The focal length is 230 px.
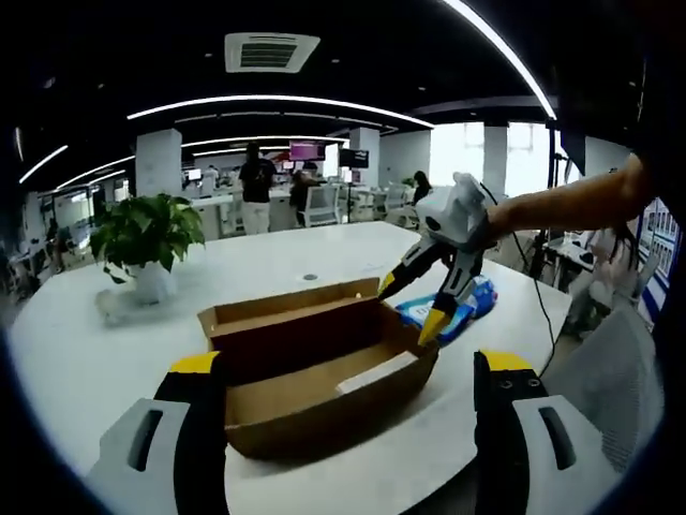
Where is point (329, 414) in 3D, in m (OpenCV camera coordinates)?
(-0.023, 0.174, 0.202)

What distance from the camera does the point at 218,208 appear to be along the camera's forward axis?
9.165 ft

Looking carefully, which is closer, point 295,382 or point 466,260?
point 466,260

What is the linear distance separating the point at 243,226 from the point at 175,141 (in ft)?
12.089

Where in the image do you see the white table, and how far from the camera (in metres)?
[268, 258], 0.793 metres

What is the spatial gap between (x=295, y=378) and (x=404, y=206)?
3706mm

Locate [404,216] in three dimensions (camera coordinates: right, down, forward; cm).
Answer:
(91.1, -65.8, 373.4)

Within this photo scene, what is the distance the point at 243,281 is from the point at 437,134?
20.607 feet

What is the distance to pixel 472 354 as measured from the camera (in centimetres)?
35.4

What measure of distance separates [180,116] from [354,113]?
4420 millimetres

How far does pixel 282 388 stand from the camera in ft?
0.942

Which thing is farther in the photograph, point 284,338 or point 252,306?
point 252,306

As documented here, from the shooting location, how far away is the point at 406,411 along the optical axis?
256 millimetres

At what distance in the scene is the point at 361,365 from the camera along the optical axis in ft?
1.131

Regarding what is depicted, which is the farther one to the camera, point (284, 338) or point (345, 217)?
point (345, 217)

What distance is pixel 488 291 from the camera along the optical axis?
0.480 metres

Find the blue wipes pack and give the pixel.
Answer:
[456, 309]

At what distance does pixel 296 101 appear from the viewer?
4.114 m

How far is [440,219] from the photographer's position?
0.234 m
